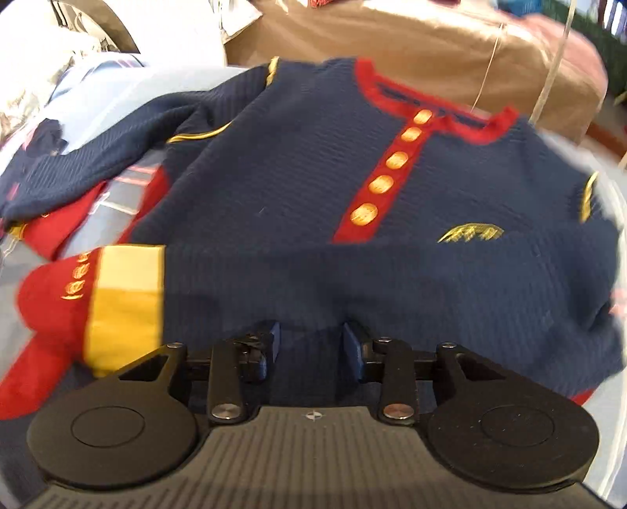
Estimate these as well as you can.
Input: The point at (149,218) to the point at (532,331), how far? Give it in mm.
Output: They're about 234 mm apart.
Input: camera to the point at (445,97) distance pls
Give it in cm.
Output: Estimated at 77.7 cm.
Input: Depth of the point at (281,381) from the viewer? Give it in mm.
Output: 124 mm, roughly.
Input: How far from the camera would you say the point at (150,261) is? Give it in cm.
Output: It's about 14.9 cm away.
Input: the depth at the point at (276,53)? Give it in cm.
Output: It's roughly 83.9 cm from the lens.
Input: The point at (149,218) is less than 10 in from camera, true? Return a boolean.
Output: True
